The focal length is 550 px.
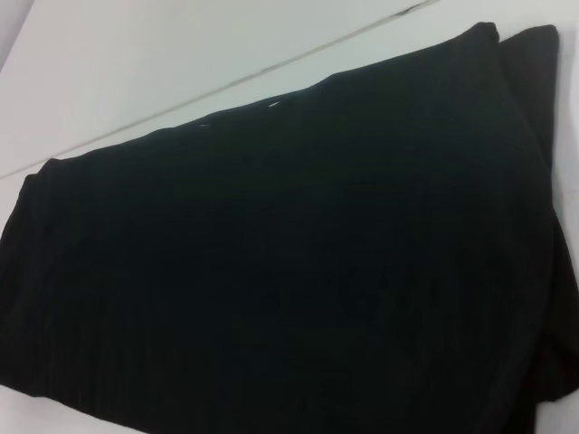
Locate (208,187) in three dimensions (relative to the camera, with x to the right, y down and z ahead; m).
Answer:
(-0.060, -0.022, 0.379)

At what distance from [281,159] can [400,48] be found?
0.10 metres

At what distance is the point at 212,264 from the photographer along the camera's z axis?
34.1 cm

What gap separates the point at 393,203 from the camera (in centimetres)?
27.6

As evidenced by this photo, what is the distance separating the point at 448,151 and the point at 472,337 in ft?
0.31

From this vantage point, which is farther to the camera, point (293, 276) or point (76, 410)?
point (76, 410)

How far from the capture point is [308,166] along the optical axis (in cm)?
32.8

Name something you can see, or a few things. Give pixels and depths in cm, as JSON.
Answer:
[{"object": "shirt", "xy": [289, 262], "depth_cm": 30.0}]

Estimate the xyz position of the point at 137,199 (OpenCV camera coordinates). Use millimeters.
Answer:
(-122, -16, 428)

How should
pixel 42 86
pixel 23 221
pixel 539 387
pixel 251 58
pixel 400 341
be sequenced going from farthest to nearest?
pixel 42 86 → pixel 23 221 → pixel 251 58 → pixel 400 341 → pixel 539 387

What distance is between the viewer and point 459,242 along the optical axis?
24.4 centimetres

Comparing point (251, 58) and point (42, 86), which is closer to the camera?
point (251, 58)

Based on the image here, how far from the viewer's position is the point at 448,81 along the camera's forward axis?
293 millimetres

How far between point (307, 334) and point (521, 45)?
0.586ft

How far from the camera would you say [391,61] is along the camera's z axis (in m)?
0.33

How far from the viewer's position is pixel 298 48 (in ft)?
1.29

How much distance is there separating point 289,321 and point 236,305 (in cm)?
4.2

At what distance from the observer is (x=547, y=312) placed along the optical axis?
21.2 centimetres
